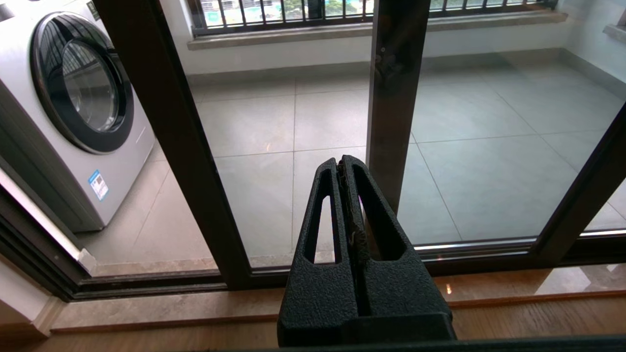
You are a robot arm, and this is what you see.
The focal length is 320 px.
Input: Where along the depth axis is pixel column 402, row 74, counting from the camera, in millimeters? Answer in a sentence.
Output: Looking through the camera, pixel column 402, row 74 is about 547 millimeters away.
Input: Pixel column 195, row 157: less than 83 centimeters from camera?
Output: yes
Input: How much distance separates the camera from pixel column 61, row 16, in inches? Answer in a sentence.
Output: In camera coordinates, pixel column 61, row 16 has a depth of 38.3 inches.
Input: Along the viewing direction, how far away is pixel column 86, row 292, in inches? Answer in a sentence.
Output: In camera coordinates, pixel column 86, row 292 has a depth of 41.9 inches.
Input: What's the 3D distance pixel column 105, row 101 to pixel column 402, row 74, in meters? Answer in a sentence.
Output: The segment joining pixel column 105, row 101 and pixel column 402, row 74 has a length of 1.086 meters.
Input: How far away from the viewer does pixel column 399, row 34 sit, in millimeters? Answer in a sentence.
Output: Looking through the camera, pixel column 399, row 34 is about 498 millimeters away.
